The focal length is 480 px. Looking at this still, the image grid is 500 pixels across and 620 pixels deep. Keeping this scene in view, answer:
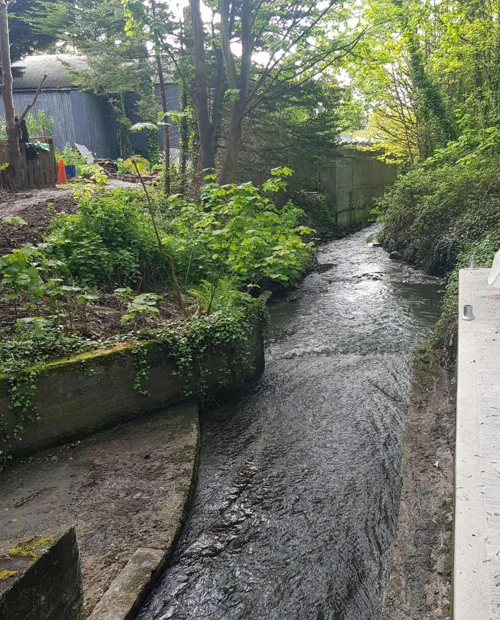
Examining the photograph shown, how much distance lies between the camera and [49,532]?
8.09ft

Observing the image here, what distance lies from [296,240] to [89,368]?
3.25 meters

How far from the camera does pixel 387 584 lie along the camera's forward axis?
3318 mm

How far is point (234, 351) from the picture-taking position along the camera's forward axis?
6.25 meters

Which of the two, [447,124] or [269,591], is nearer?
[269,591]

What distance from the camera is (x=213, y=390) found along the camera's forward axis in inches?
242

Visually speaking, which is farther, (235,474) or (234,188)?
(234,188)

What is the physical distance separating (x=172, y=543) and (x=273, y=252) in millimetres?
7288

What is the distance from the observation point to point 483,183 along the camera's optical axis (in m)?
11.9

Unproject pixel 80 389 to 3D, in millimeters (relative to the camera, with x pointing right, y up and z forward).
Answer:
(-1773, -833, 4980)

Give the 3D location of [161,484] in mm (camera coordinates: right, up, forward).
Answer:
(-808, -1591, 4340)

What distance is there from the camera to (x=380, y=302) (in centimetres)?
1046

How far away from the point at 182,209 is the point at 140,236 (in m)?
1.10

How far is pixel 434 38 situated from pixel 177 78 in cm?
1154

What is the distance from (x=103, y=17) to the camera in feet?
67.9

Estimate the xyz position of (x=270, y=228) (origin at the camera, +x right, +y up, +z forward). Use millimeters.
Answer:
(375, 1503, 8820)

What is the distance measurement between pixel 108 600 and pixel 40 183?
46.1 feet

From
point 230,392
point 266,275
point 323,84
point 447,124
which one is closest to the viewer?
point 230,392

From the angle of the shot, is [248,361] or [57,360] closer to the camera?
[57,360]

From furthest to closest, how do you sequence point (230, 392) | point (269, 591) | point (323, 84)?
point (323, 84)
point (230, 392)
point (269, 591)

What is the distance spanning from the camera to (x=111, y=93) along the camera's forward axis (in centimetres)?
2306

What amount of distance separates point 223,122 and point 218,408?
1077 centimetres

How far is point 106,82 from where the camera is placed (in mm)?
21391
